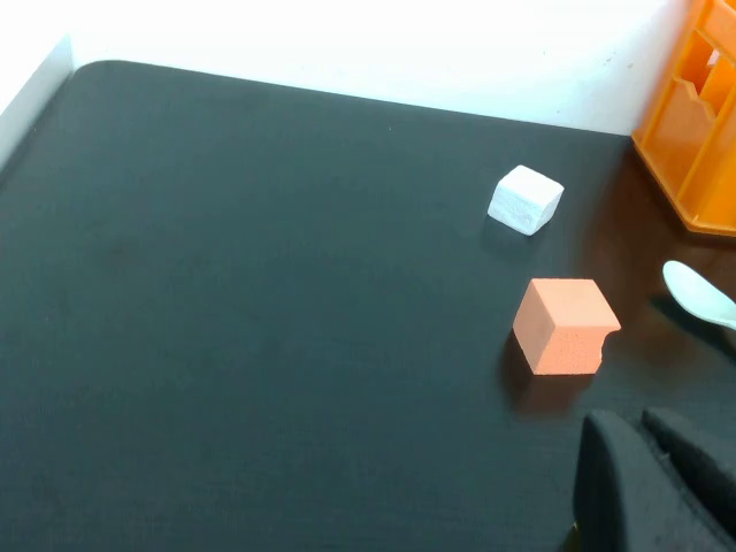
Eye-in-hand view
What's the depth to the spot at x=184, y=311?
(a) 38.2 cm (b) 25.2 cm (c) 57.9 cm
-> a
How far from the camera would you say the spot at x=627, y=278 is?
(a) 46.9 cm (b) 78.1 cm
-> a
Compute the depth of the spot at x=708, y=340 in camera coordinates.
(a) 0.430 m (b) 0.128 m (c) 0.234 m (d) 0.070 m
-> a
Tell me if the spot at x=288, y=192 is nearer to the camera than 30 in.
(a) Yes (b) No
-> a
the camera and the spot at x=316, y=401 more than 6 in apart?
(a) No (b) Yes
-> b
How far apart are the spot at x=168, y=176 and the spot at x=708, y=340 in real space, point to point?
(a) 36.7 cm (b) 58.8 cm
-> a
